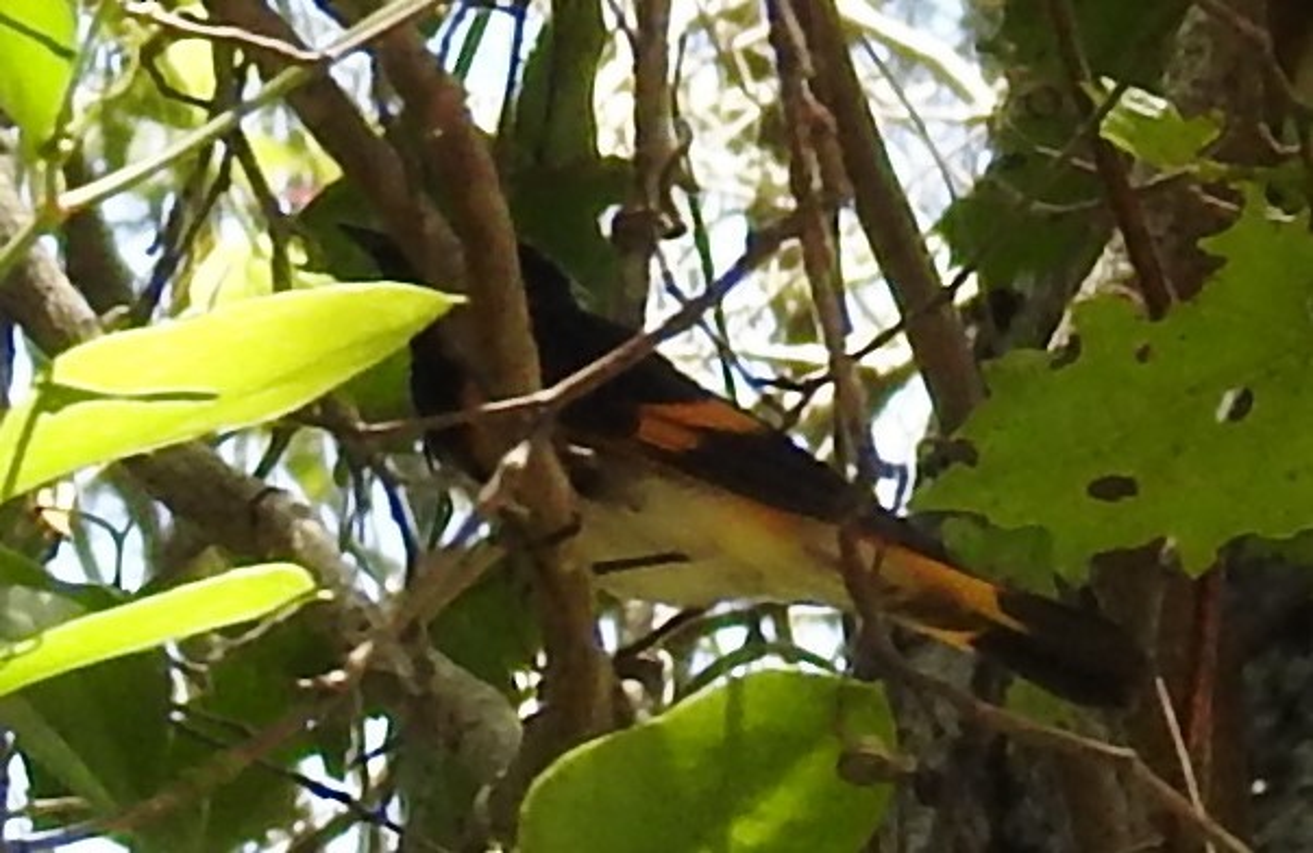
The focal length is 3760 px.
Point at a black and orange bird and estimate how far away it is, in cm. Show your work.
Location: (745, 503)
Endpoints: (347, 229), (1124, 699)
Span in the image = √((1124 - 347)² + (699 - 229)²) = 908 px
Real span ≈ 12.5 cm
Depth = focal length · real span / span in the image = 3760 · 12.5 / 908 = 51.8 cm
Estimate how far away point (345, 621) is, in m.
0.419
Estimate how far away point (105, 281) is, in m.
0.499
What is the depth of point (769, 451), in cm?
50.8
